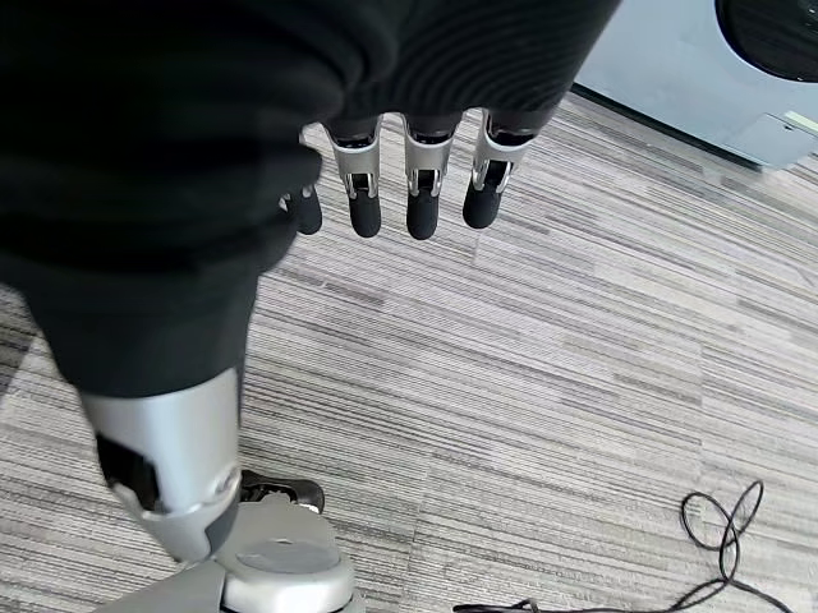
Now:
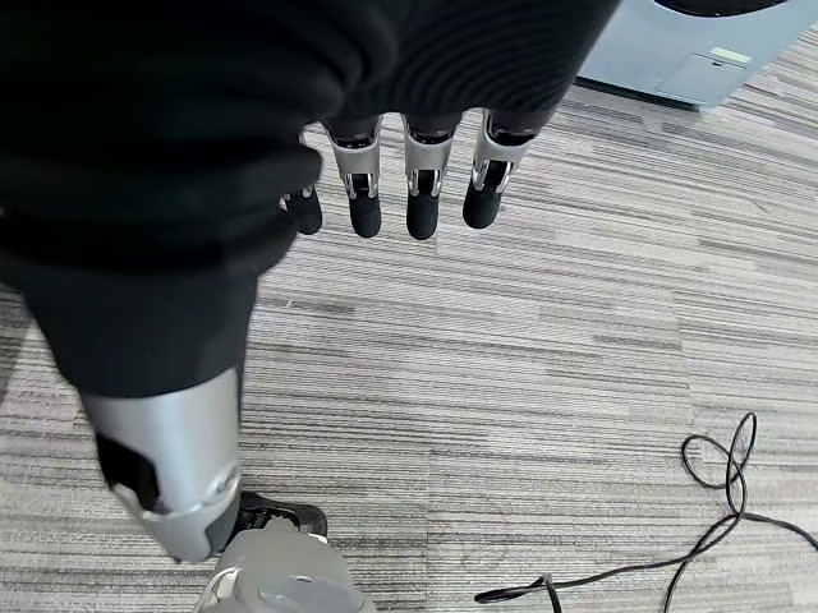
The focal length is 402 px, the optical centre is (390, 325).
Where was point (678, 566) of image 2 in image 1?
out of view
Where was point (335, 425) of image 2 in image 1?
[345, 409]
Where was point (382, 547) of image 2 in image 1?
[369, 535]
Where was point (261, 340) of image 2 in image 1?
[291, 314]
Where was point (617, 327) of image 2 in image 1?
[640, 370]
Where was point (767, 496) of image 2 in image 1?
[759, 568]
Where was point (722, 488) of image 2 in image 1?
[716, 551]
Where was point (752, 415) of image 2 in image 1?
[759, 484]
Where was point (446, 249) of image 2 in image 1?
[483, 261]
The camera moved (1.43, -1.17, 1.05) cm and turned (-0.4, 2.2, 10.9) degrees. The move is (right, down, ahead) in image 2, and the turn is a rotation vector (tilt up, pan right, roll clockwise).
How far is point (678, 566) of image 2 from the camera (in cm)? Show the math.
Same point in image 1: out of view, so can't triangulate
Estimated depth ≈ 59.6 cm
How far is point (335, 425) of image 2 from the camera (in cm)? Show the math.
Same point in image 1: (345, 409)
Lens distortion: small
Corrected for the turn = (345, 409) rotated by (0.4, -2.2, -10.9) degrees = (346, 415)
Shift in x = 346 - 335 = 11 px
Pixels from centre = 346 - 390 = -44 px
Depth = (focal length · move right - pixels from centre · move ahead) / shift = (402 · 1.43 - (-44) · 1.05) / 11 = (574.86 - (-46.2)) / 11 = 621.06 / 11 = 56.5 cm
